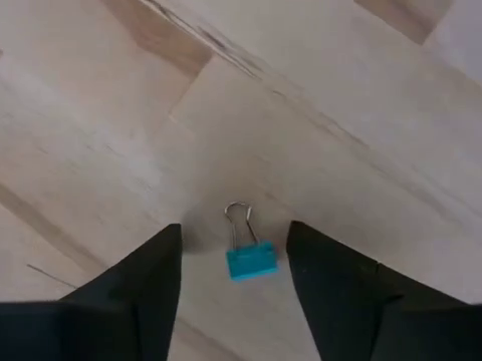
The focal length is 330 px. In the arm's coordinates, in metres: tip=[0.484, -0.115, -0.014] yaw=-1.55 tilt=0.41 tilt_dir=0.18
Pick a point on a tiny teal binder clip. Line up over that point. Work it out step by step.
Tiny teal binder clip: at (250, 260)
Going straight down, the gripper lands at: (241, 239)
Error right in the image ≈ 0.003 m
Error up in the image ≈ -0.006 m
Image right, in the arm's axes = (cos(yaw), sin(yaw)) = (cos(-1.55), sin(-1.55)) = (0.021, -1.000)
Image up, in the arm's axes = (-sin(yaw), cos(yaw)) = (1.000, 0.021)
Move = error right × image right + error up × image up = 0.003 × (0.021, -1.000) + (-0.006) × (1.000, 0.021) = (-0.006, -0.003) m
Target = tip + move = (0.484, -0.115) + (-0.006, -0.003) = (0.478, -0.118) m
Distance to move = √((-0.006)² + (-0.003)²) = 0.007 m
Lined up before the move (within 0.02 m)? 0.007 < 0.02, so yes
